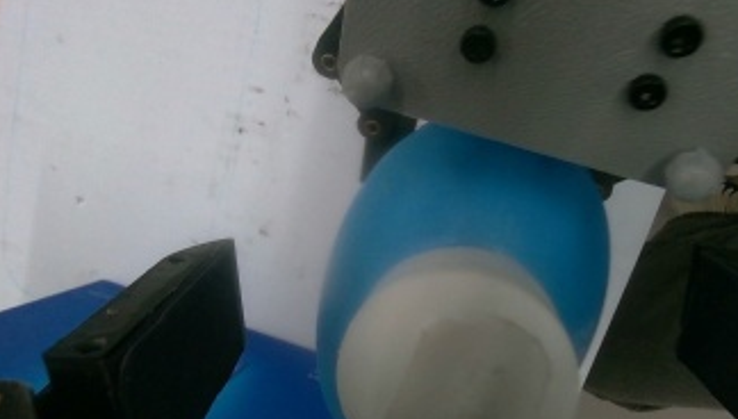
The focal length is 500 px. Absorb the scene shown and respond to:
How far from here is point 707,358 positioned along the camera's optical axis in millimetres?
97

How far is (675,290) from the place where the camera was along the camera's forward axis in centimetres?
42.0

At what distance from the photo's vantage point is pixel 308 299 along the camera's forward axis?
14.88 inches

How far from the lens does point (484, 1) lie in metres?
0.051

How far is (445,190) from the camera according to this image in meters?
0.087

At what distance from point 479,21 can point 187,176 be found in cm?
36.4

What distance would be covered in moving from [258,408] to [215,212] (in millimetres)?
153

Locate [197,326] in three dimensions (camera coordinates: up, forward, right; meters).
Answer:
(-0.023, 0.099, -0.034)

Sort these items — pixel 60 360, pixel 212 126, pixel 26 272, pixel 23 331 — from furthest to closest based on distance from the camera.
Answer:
pixel 26 272 → pixel 212 126 → pixel 23 331 → pixel 60 360

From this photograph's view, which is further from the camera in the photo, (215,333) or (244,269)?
(244,269)

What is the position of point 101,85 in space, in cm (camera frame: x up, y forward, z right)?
(9.3, 39.1, -20.1)

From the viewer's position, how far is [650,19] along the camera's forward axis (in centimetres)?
4.8

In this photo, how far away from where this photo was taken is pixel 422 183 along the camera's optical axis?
0.296ft

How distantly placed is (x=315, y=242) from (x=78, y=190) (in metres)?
0.197

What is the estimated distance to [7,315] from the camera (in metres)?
0.332

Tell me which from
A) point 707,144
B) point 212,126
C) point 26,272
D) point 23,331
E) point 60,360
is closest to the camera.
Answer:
point 707,144

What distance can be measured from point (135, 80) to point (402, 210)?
0.359m

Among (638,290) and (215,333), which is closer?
(215,333)

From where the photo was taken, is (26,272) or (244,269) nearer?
(244,269)

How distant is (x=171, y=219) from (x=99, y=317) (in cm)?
32.5

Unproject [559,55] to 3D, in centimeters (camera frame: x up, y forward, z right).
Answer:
(1.6, 5.2, 2.0)

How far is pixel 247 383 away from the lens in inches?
12.66

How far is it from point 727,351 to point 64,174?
0.448m
